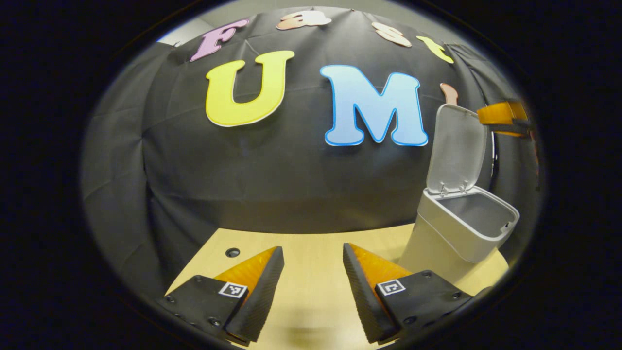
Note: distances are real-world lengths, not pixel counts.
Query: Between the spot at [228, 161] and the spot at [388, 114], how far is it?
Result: The distance is about 506 millimetres.
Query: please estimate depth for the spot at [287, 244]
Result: 516 millimetres, roughly.
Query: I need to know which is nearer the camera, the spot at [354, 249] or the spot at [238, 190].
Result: Closer: the spot at [354, 249]
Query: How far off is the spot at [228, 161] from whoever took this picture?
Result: The camera is 437 millimetres from the spot at [228, 161].
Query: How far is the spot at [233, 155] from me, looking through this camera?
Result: I'd say 431 millimetres.
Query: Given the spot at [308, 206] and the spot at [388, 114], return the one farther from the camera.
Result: The spot at [308, 206], by depth.
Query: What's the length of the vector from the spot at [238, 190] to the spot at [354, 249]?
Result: I'd say 447 millimetres.
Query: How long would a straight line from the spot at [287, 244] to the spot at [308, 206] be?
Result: It comes to 187 millimetres.
